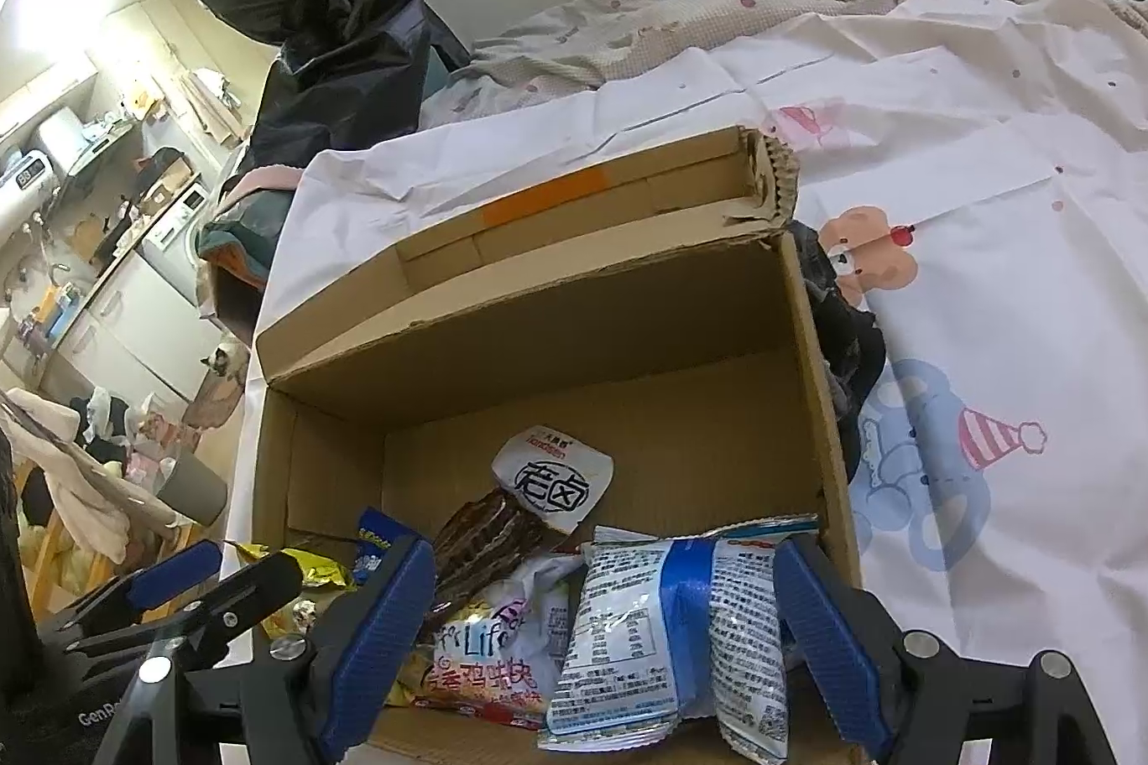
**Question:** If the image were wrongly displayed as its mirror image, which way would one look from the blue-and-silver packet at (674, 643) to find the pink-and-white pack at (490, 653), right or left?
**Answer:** right

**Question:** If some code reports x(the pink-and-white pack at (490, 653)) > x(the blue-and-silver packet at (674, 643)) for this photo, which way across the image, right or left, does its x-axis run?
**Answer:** left

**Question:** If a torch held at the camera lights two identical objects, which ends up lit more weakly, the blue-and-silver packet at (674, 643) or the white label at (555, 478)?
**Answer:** the white label

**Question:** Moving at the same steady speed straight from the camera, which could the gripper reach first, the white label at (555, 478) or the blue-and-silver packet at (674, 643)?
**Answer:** the blue-and-silver packet

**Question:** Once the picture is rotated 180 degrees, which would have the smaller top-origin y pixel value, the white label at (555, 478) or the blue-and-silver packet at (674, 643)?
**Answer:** the blue-and-silver packet

